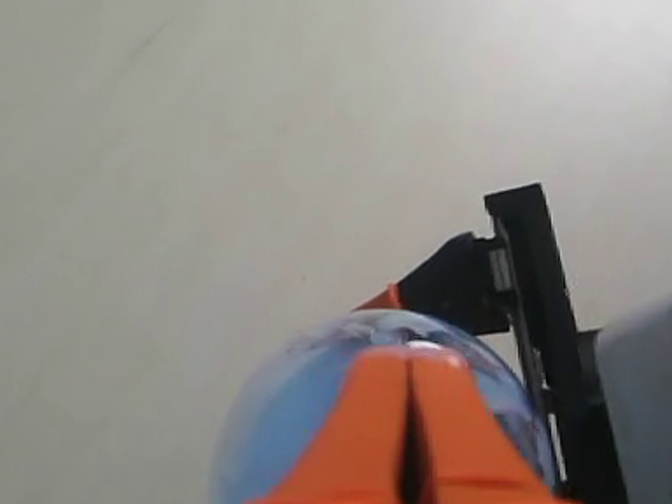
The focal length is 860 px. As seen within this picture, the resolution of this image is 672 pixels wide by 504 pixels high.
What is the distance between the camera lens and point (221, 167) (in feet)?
1.444

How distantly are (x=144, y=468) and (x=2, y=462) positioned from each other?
0.056 metres

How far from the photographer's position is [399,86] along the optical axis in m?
0.471

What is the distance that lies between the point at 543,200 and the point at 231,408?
187mm

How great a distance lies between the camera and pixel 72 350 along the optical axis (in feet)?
1.292

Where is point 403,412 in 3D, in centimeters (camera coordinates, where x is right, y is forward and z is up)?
(0.8, 10.1, -1.8)

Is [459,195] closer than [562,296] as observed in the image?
No

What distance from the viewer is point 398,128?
45.8cm

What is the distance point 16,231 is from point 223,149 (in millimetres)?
103

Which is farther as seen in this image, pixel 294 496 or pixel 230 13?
pixel 230 13

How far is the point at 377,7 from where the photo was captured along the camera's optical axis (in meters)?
0.494

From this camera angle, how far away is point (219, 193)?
0.434 metres

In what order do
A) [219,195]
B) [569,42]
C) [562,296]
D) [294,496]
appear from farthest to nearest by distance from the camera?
[569,42] > [219,195] > [562,296] > [294,496]

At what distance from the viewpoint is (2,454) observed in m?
0.373

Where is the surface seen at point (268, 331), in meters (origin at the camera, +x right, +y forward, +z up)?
(-0.031, 0.404, -0.036)

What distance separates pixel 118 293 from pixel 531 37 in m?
0.272

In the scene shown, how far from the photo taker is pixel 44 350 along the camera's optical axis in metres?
0.393

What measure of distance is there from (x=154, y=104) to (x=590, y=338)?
289mm

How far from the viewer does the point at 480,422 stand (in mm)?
98

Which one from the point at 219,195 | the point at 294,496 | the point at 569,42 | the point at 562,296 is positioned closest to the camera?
the point at 294,496

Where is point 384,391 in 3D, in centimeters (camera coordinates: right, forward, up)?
(0.6, 10.5, -1.7)

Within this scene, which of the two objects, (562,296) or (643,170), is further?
(643,170)

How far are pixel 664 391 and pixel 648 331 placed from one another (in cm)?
1.3
